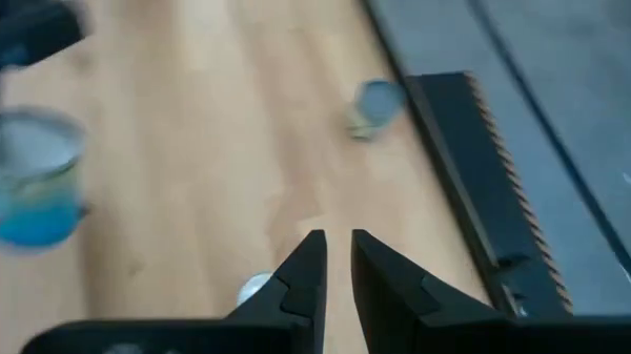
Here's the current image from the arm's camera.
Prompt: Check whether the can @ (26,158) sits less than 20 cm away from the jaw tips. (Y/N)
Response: N

